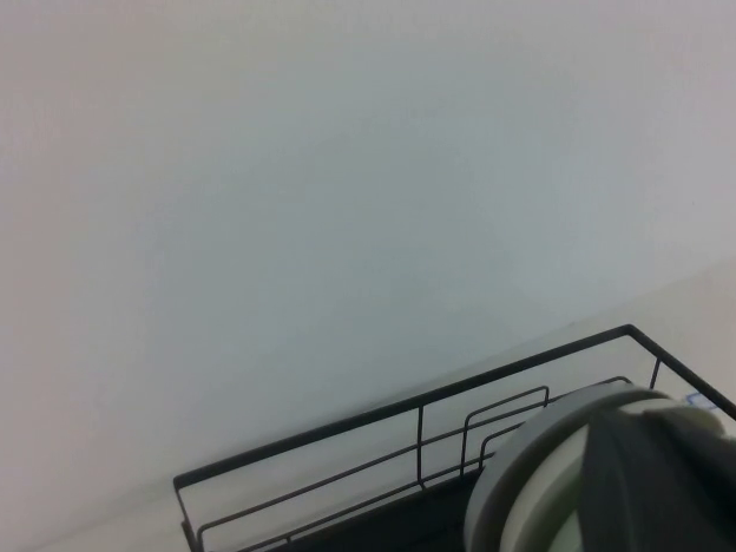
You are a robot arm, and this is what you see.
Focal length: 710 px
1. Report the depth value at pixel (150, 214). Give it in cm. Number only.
47.4
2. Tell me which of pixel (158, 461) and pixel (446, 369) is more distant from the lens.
pixel (446, 369)
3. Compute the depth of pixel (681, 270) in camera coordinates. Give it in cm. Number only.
77.5
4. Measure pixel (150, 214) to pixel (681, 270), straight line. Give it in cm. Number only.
56.9
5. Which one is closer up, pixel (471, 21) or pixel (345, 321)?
pixel (471, 21)
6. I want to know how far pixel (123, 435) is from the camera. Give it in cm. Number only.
56.0
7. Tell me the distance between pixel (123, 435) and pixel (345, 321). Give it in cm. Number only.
19.8
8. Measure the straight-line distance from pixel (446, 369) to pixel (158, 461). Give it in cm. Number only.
27.6
